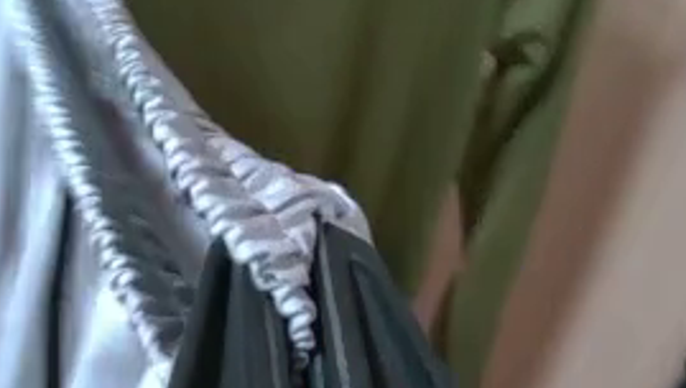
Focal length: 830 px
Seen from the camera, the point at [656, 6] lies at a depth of 68.4 cm.
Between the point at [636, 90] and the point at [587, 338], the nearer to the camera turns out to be the point at [636, 90].
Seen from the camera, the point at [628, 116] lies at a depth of 72.6 cm.
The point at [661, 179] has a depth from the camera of 73.7 cm.
